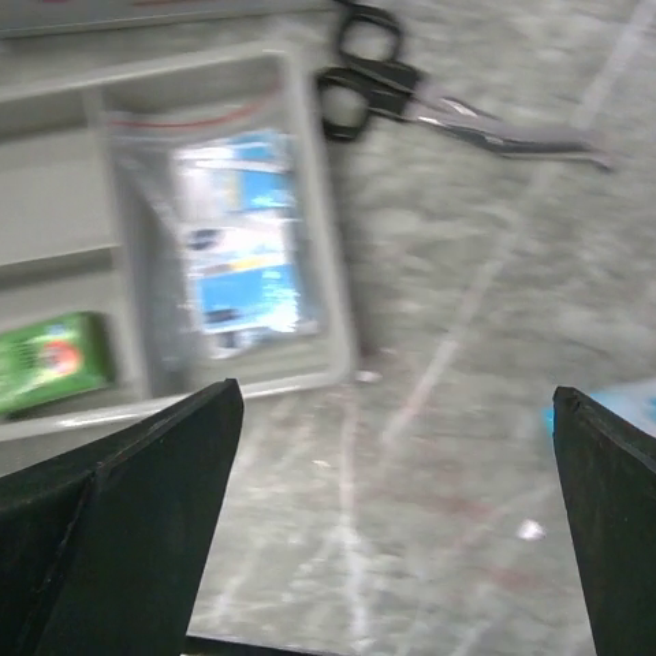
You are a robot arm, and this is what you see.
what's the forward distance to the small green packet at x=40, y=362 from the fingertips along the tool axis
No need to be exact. About 7 centimeters.
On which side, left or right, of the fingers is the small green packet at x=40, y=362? Left.
